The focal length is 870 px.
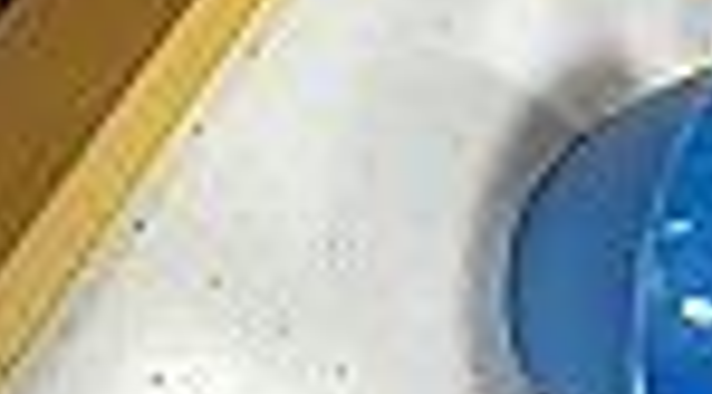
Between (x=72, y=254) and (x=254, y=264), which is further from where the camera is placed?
(x=254, y=264)

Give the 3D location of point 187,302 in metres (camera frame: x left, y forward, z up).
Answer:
(0.039, 0.209, -0.024)

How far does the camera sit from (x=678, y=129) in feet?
0.744

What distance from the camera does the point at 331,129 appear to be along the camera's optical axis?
23.3 cm

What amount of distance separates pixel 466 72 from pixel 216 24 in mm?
103

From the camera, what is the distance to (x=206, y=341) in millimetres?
214

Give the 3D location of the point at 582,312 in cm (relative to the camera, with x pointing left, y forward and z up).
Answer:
(-6.1, 23.7, -3.1)

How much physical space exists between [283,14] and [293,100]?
22 mm

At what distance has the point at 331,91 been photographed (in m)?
0.231

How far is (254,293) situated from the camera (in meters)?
0.222

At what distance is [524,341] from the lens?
27.5 centimetres

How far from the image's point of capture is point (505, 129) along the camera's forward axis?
0.926ft

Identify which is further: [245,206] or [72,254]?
[245,206]

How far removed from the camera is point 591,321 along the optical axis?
0.760 ft

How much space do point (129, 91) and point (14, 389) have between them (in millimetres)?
64

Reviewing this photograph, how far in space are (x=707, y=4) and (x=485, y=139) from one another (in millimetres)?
156

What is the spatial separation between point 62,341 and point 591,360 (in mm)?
132

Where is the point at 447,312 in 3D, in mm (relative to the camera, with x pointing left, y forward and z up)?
(-28, 272, -35)

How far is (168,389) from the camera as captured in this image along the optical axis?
0.684ft

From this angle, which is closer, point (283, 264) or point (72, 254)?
point (72, 254)

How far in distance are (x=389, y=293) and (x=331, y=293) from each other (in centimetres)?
2.2
